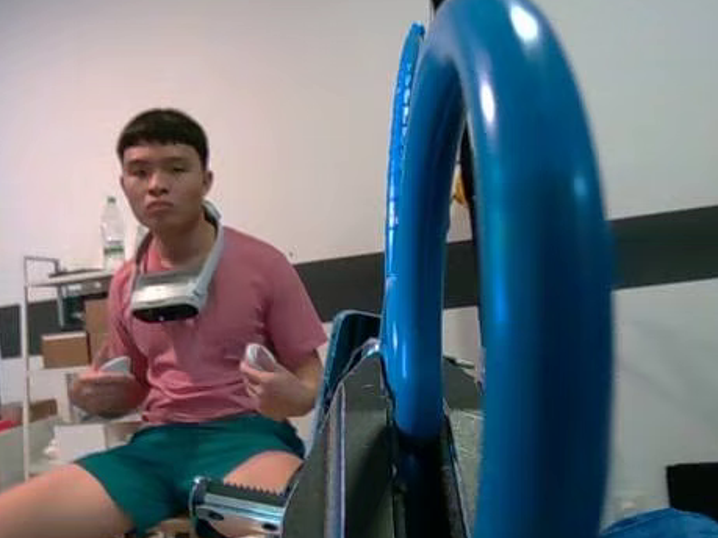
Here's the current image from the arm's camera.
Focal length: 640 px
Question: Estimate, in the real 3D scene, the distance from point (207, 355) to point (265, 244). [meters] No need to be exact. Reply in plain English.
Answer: The straight-line distance between point (207, 355) and point (265, 244) is 0.25 m.

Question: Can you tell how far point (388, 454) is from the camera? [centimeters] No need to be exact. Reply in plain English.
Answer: Relative to the camera, point (388, 454) sits at a depth of 7 cm.

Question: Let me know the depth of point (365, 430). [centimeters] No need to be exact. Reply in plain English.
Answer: Point (365, 430) is at a depth of 7 cm.

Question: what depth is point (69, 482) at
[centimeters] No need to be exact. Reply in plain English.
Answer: Looking through the camera, point (69, 482) is about 101 cm away.

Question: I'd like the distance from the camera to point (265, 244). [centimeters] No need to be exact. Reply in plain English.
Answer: In this image, the depth of point (265, 244) is roughly 126 cm.

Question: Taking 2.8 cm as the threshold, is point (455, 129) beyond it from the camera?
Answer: Yes.

